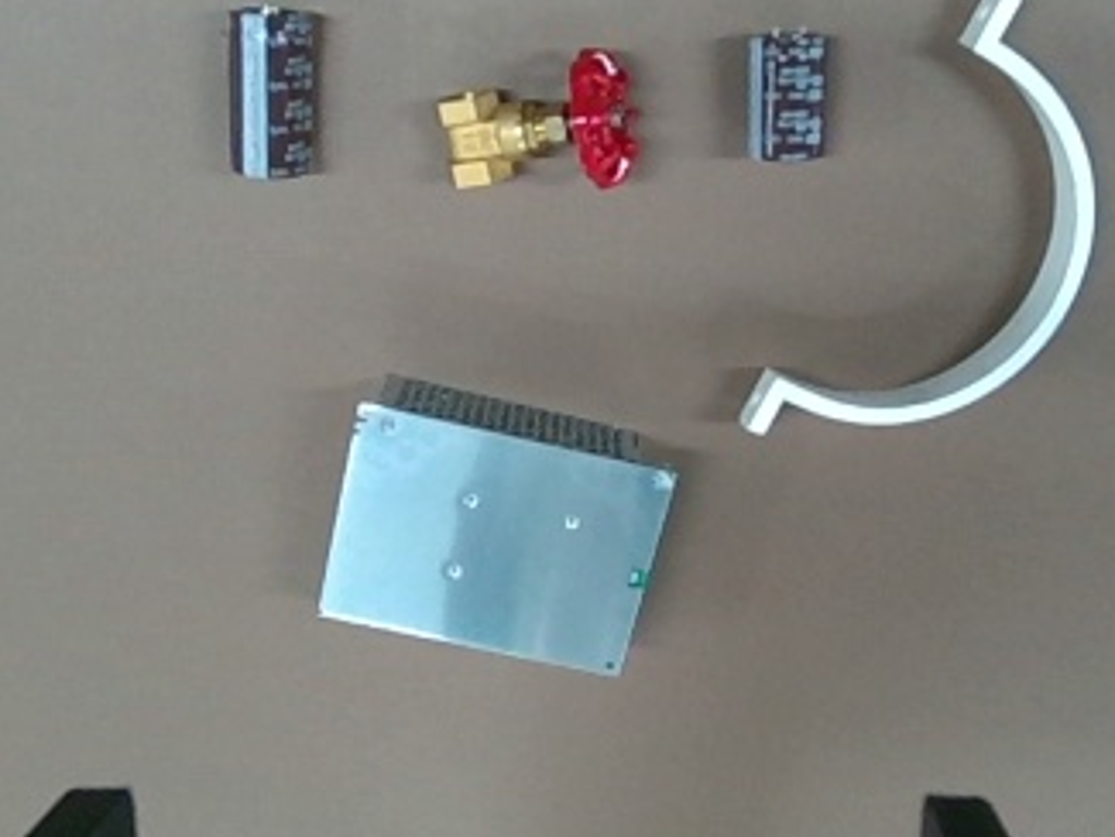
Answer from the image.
Question: I'm curious how wide the silver metal box at 499,523 is.
[A] 22.1 cm
[B] 12.8 cm
[C] 38.0 cm
Answer: [B]

Question: So how far is the white curved plastic clip at 1054,289 from the silver metal box at 499,523?
[A] 24.2 cm
[B] 44.5 cm
Answer: [A]

